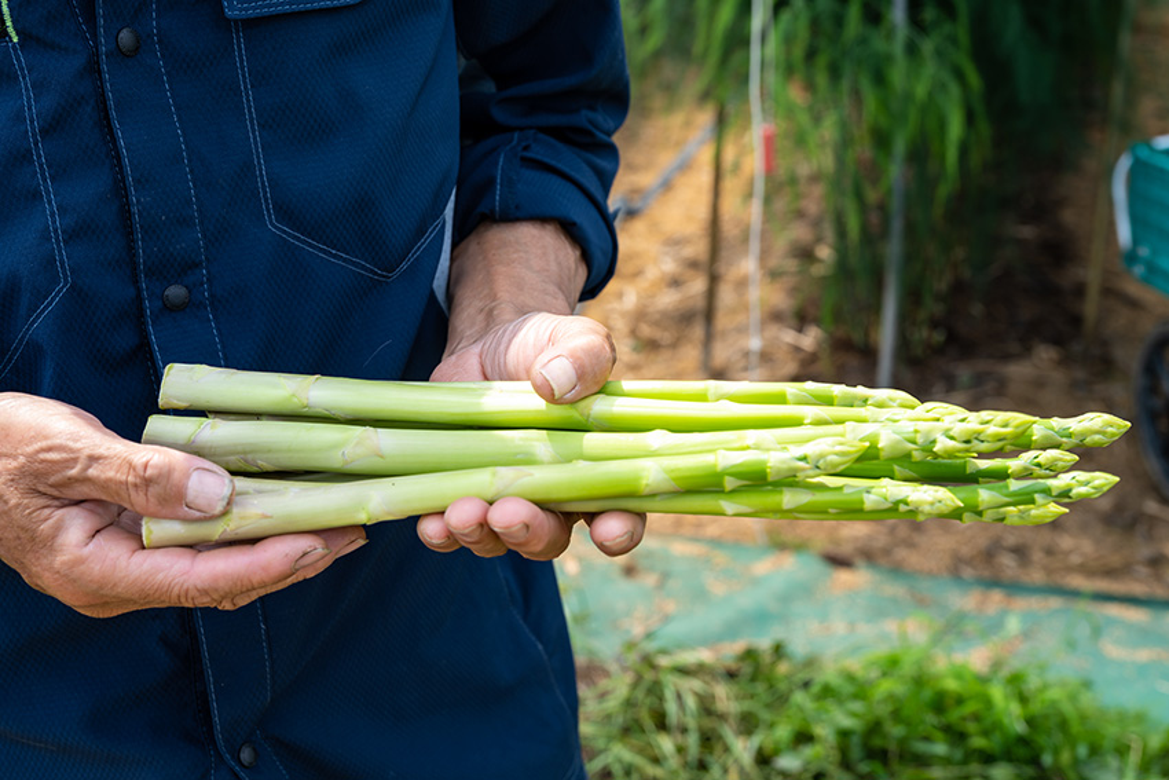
<question>Tell me how far into the scene the asparagus spear near (x=570, y=449) sits, measured from the camera. A rough figure will do. Tell me briefly.</question>
<answer>Maybe 448 mm.</answer>
<question>Give me the range from the camera to the bundle of asparagus. A rough figure will do. Tell me briefly.</question>
<answer>Roughly 446 mm.</answer>
<question>What's the camera's distance to pixel (x=343, y=213)? A rough figure will do. Tell me briefly.</question>
<answer>Close to 440 mm.</answer>
<question>Quick one: depth of pixel (x=219, y=317)? A rough figure will do. Tell me briefly.</question>
<answer>Depth: 431 mm.</answer>
<question>Measure the asparagus spear near (x=570, y=449) to pixel (x=343, y=213), straight line. A rough figure will do. Tell me briefly.</question>
<answer>Roughly 94 mm.</answer>
<question>Give the depth of pixel (x=223, y=248) relative to the camera. A rough figure will do. Tell me briefly.</question>
<answer>I'd estimate 426 mm.</answer>
<question>How far do you reckon pixel (x=341, y=18) is from the bundle of asparagus near (x=611, y=454)? A rough figure will do. Tell me briefly.</question>
<answer>Roughly 147 mm.</answer>
